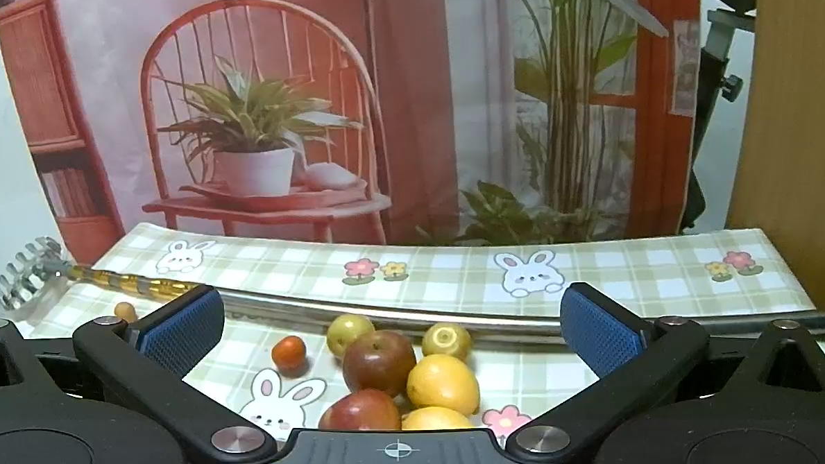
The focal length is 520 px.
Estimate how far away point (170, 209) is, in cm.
90.8
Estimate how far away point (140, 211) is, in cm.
91.6
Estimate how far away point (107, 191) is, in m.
0.900
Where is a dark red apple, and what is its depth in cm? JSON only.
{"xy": [379, 359], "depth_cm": 41.6}
